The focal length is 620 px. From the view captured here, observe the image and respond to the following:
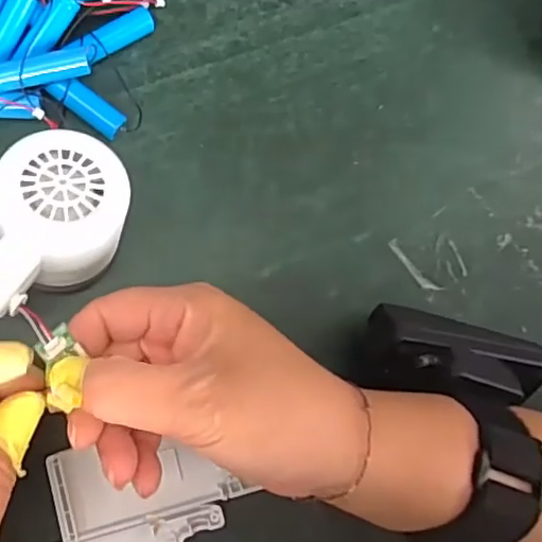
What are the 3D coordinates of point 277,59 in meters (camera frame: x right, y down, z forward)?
(0.002, -0.115, 0.338)

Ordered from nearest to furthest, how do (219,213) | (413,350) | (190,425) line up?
(190,425), (413,350), (219,213)

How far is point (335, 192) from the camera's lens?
1.105 ft

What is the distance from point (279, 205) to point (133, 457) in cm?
15.0

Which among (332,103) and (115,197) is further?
(332,103)

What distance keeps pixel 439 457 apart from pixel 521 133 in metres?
0.196

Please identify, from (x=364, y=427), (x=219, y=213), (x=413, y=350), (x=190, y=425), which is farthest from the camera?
(x=219, y=213)

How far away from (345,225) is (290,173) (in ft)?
0.127

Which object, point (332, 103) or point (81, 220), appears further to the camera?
point (332, 103)

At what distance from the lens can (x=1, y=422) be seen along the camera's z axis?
216 mm

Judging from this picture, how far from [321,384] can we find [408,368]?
60 millimetres

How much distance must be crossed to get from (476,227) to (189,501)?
0.657ft

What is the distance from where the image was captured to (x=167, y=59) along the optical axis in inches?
12.74

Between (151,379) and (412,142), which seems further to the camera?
(412,142)

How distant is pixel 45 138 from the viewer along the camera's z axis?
0.253 metres

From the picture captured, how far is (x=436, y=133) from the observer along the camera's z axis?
1.166 ft

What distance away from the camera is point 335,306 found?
325mm

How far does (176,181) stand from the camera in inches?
12.53

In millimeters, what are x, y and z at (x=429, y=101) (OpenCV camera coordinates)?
(81, -93, 356)

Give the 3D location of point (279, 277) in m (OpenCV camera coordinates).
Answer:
(0.002, 0.002, 0.322)

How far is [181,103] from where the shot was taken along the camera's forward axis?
1.058ft

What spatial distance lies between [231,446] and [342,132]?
0.188 metres

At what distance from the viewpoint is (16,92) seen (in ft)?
0.926
